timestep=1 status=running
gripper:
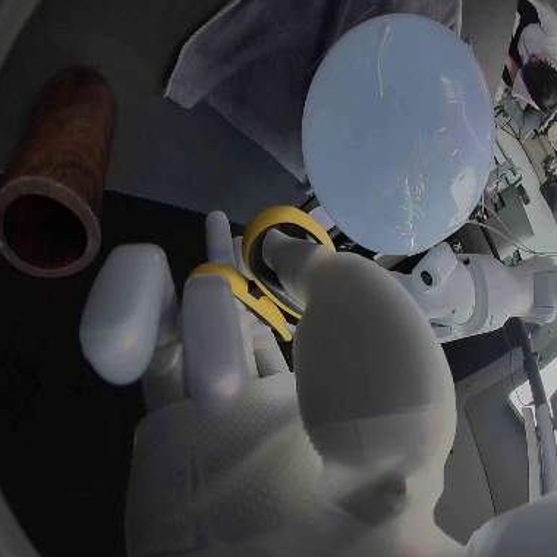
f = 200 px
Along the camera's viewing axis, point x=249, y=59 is 5in out.
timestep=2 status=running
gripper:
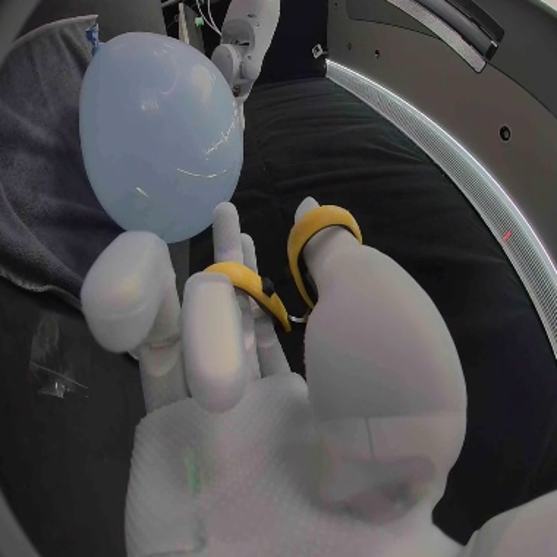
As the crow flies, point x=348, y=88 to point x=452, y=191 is 57in.
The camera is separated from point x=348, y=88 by 65in.
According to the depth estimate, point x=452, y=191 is 36in from the camera.
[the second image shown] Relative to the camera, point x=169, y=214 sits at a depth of 7in.
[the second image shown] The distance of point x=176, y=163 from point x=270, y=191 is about 36in.
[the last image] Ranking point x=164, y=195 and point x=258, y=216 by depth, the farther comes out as point x=258, y=216.
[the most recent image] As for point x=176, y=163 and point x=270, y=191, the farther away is point x=270, y=191.
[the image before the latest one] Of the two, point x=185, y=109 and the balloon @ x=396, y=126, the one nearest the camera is the balloon @ x=396, y=126.
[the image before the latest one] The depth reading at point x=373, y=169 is 4in.
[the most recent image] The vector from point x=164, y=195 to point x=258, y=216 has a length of 31in.
